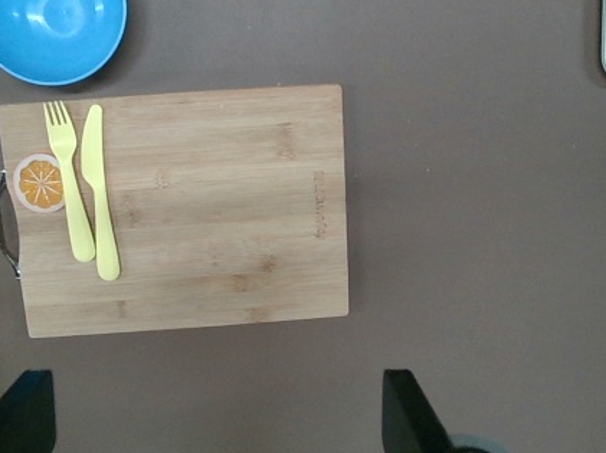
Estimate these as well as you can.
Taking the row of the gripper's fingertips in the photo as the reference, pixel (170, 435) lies below it.
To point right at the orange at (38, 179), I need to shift 20 cm to the left and 2 cm up.
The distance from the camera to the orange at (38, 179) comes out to 53 cm.
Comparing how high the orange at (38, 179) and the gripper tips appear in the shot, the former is higher.
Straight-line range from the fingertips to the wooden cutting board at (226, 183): 38 cm.
